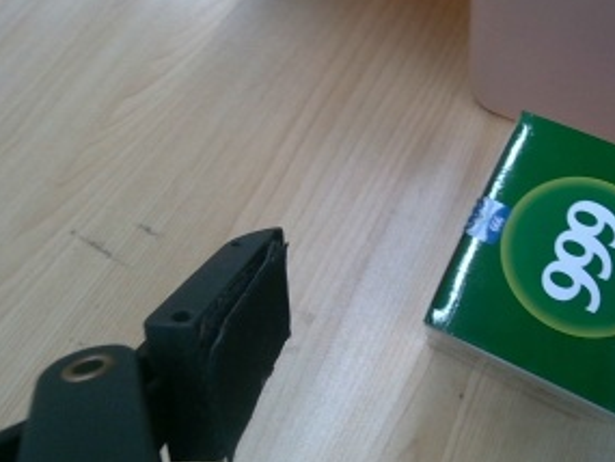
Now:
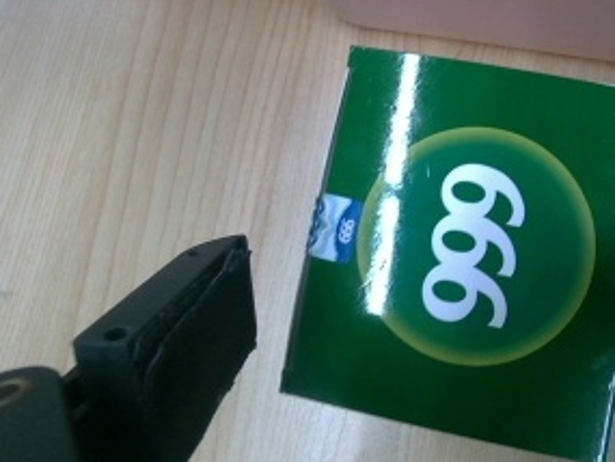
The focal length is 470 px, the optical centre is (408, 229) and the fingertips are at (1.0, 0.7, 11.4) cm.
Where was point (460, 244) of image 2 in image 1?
[574, 250]
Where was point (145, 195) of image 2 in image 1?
[293, 188]
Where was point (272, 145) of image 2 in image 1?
[402, 178]
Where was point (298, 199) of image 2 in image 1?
[413, 221]
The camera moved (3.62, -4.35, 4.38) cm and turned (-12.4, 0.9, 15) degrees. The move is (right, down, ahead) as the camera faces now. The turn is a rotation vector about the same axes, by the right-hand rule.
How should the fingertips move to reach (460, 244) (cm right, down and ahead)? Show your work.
Same point in image 1: (574, 250)
Lens distortion: small
With the camera's turn undone = (574, 250) rotated by (12.4, -0.9, -15) degrees = (556, 105)
Disparity in y = 105 − 244 = -139 px
Pixels from centre = 105 − 229 = -124 px
Depth = (focal length × move down − pixels from centre × move ahead) ÷ disparity = (470 × (-4.35) − (-124) × 4.38) ÷ (-139) = (-2044.5 − (-543.12)) ÷ (-139) = -1501.38 ÷ (-139) = 10.8 cm
Right of the camera = (x − centre x) × depth ÷ focal length = (460 − 408) × 10.8 ÷ 470 = 1.2 cm
Down from the camera = (y − centre y) × depth ÷ focal length = (244 − 229) × 10.8 ÷ 470 = 0.3 cm
From the fingertips = (right, down, depth) − fingertips = (1.2, 0.3, 10.8) − (1.0, 0.7, 11.4) = (0.2, -0.4, -0.6) cm
If I closed now, would that point be between the fingertips? yes
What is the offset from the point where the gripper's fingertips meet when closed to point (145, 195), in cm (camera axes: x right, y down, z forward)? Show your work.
Same point in image 1: (293, 188)
Lens distortion: small
With the camera's turn undone = (293, 188) rotated by (12.4, -0.9, -15) degrees = (260, 117)
Disparity in x = 260 − 145 = 115 px
Pixels from centre = 260 − 408 = -148 px
Depth = (focal length × move right − pixels from centre × move ahead) ÷ disparity = (470 × 3.62 − (-148) × 4.38) ÷ 115 = (1701.4 − (-648.24)) ÷ 115 = 2349.64 ÷ 115 = 20.4 cm
Right of the camera = (x − centre x) × depth ÷ focal length = (145 − 408) × 20.4 ÷ 470 = -11.4 cm
Down from the camera = (y − centre y) × depth ÷ focal length = (195 − 229) × 20.4 ÷ 470 = -1.5 cm
From the fingertips = (right, down, depth) − fingertips = (-11.4, -1.5, 20.4) − (1.0, 0.7, 11.4) = (-12.4, -2.2, 9.0) cm
If I closed now, would that point be between the fingertips? no
